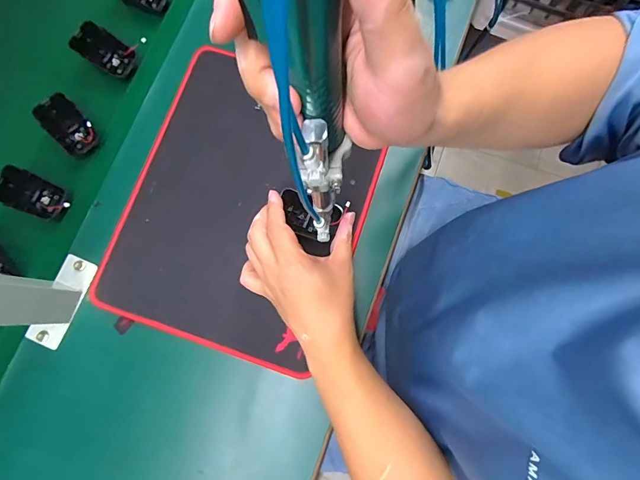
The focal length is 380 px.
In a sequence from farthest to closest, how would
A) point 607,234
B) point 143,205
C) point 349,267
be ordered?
point 143,205 > point 349,267 > point 607,234

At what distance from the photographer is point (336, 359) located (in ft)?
1.158

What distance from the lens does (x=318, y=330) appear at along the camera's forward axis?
1.168 feet

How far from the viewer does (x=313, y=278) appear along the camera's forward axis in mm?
354

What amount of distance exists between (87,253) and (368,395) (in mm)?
345

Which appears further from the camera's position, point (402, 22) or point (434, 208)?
point (434, 208)

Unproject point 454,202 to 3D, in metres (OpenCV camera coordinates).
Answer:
(0.198, -0.054, 0.556)

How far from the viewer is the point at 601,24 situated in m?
0.295

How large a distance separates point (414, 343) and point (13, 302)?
14.90 inches

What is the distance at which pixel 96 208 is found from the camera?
444 millimetres

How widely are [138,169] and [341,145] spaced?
298 mm

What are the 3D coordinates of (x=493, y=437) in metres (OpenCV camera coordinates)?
(0.125, 0.142, 0.273)

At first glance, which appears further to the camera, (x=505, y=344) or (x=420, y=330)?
(x=420, y=330)

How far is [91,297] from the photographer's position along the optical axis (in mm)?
417

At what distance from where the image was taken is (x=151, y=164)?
44.3cm

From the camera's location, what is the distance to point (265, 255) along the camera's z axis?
371mm

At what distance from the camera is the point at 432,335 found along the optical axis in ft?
1.199

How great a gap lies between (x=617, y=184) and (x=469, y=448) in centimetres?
22.6

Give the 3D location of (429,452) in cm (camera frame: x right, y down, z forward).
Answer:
(10.0, 19.5, 34.7)

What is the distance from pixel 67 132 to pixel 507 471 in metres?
0.547

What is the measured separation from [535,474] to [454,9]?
1.659 ft

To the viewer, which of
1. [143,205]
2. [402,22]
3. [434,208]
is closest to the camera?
[402,22]
